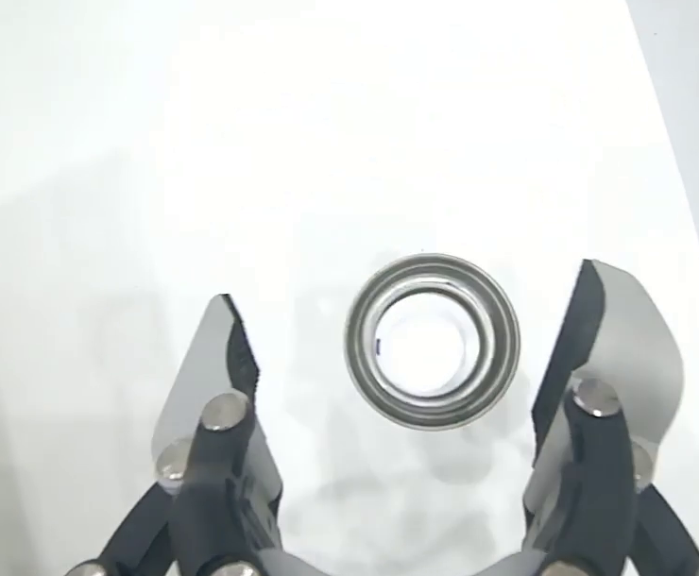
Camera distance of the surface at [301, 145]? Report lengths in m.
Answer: 0.218 m
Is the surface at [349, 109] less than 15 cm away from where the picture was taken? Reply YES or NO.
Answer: NO
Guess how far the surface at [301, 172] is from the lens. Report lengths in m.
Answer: 0.218 m
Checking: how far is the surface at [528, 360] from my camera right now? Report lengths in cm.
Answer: 19.1 cm
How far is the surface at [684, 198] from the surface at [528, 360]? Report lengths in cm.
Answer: 9.9 cm
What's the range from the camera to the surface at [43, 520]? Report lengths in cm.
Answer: 25.1 cm
